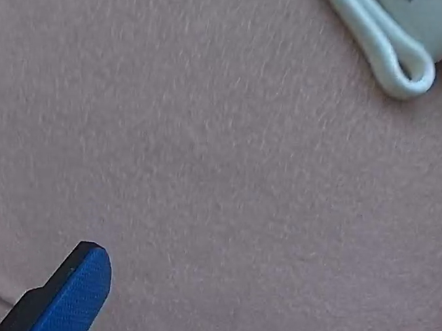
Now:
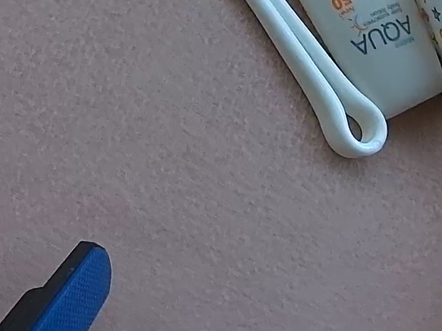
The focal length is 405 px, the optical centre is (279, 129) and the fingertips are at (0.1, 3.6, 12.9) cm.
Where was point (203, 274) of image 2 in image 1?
[264, 208]
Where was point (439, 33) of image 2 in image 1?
out of view
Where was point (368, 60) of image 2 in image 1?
[414, 6]
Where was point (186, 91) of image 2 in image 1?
[245, 36]
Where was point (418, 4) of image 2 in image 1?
out of view
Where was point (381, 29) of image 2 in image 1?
out of view
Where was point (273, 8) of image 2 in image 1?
out of view
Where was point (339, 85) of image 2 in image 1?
[388, 29]
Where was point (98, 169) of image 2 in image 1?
[164, 108]
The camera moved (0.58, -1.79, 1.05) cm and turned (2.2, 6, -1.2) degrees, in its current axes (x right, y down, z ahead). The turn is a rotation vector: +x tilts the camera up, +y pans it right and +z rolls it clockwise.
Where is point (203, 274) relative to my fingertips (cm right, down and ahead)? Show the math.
In image 1: (264, 208)
Lens distortion: too large to triangulate
Estimated depth ~ 14.2 cm
Right of the camera ~ -2.8 cm
Down from the camera ~ 5.4 cm
From the fingertips = (right, down, depth) - fingertips = (-2.8, 5.4, 14.2) - (0.1, 3.6, 12.9) = (-2.9, 1.8, 1.3) cm
Between the fingers? no
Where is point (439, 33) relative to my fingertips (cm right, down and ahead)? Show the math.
In image 1: out of view, so can't triangulate
Estimated depth ~ 15.5 cm
Right of the camera ~ 6.6 cm
Down from the camera ~ -4.0 cm
From the fingertips = (right, down, depth) - fingertips = (6.6, -4.0, 15.5) - (0.1, 3.6, 12.9) = (6.5, -7.6, 2.6) cm
Between the fingers? no
